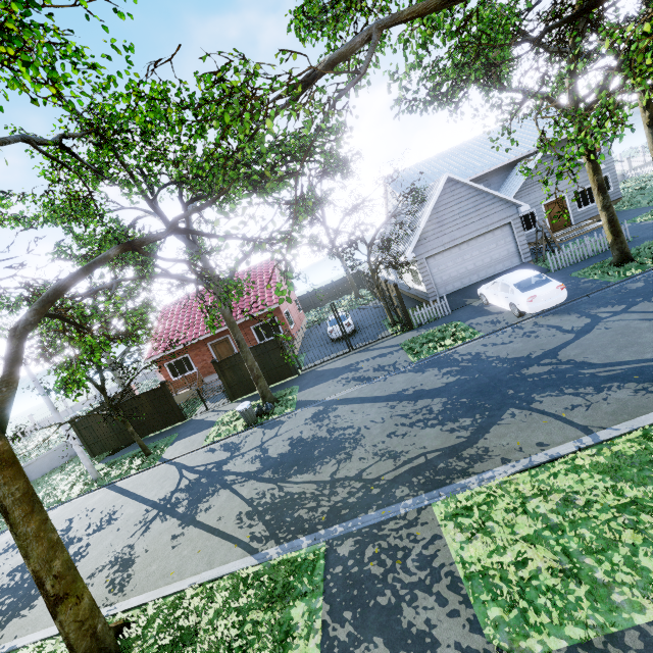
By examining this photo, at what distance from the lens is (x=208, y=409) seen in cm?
1852

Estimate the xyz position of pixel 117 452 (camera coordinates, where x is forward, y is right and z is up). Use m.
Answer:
(18.55, -11.85, -7.16)

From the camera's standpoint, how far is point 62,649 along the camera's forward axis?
6883mm

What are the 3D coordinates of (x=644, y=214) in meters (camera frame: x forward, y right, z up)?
(18.98, 18.48, 6.50)

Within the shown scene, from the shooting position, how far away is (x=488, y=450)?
7.27m

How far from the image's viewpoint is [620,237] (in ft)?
44.5

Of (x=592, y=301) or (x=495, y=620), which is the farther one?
(x=592, y=301)

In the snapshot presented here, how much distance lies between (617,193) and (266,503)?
107 ft

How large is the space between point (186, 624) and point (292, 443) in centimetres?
556

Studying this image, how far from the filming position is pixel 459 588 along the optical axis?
15.8ft

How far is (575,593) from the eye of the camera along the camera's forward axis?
4199 millimetres

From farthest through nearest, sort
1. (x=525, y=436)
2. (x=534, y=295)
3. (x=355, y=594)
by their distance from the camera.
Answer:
(x=534, y=295)
(x=525, y=436)
(x=355, y=594)

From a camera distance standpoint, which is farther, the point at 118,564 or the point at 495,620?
the point at 118,564

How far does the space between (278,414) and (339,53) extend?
1235cm

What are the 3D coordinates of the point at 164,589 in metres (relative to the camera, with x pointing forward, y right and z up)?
(7.38, -3.65, -5.93)

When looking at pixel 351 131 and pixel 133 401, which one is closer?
pixel 351 131

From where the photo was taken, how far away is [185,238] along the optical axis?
14.8 m

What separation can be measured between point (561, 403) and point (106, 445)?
22.1m

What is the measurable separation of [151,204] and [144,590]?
13.9 meters

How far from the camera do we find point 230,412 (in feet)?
54.7

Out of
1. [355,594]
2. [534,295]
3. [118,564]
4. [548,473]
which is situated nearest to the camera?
[355,594]

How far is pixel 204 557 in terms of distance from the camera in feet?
25.5

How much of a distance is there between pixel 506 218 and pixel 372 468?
16105 mm
